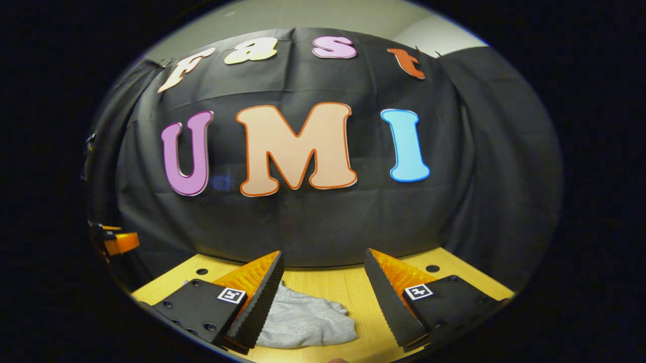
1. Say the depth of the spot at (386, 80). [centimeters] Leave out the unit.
49.3
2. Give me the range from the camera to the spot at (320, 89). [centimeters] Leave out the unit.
46.9
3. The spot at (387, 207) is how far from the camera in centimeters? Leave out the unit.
50.3
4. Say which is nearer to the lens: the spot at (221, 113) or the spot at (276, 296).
spot at (276, 296)
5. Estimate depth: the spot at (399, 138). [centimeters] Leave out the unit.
50.3
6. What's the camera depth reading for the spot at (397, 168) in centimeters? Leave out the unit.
50.2
